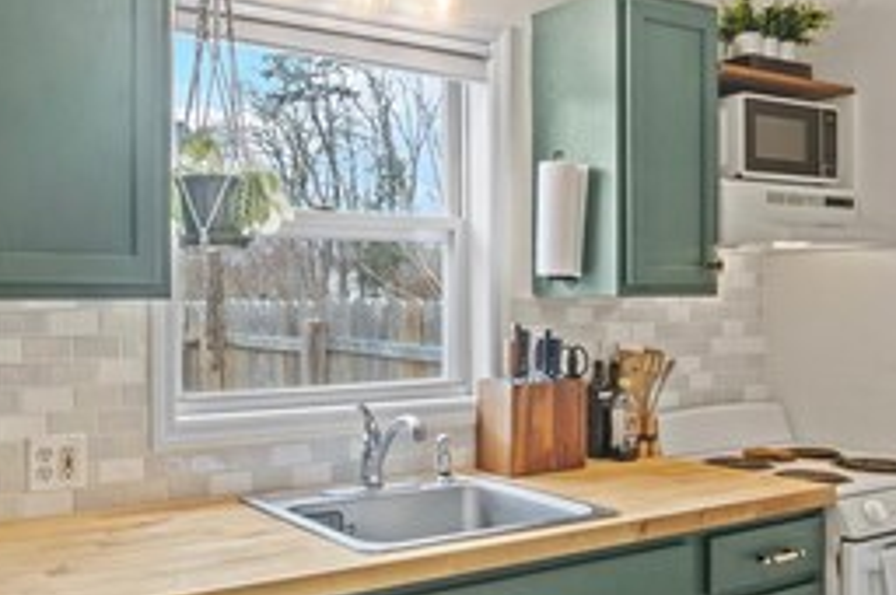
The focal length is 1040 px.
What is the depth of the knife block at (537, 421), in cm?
278.5
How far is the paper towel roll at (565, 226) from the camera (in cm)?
283.6
